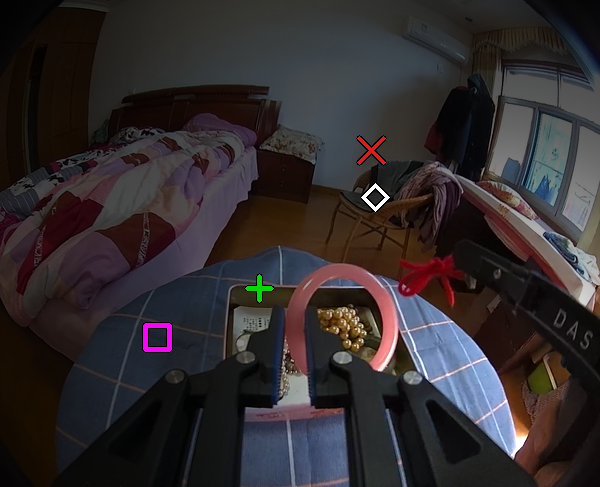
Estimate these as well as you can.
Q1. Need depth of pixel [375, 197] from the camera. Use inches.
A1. 51.9 inches.

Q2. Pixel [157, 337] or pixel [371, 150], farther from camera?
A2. Pixel [371, 150].

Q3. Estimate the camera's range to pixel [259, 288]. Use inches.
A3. 10.6 inches.

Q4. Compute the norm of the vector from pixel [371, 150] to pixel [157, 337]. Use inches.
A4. 96.6 inches.

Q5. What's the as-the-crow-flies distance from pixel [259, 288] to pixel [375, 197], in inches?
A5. 47.6 inches.

